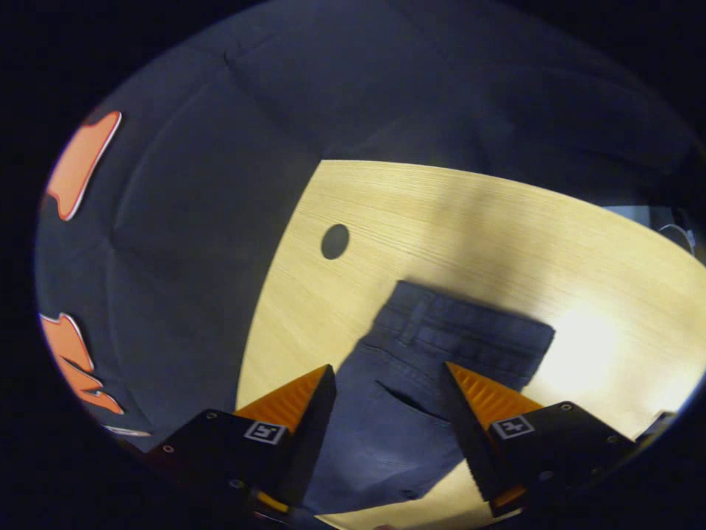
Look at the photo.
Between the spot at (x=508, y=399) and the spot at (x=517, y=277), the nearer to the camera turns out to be the spot at (x=508, y=399).
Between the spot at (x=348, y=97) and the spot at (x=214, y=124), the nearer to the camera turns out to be the spot at (x=214, y=124).
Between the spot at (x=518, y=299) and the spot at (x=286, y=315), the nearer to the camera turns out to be the spot at (x=518, y=299).
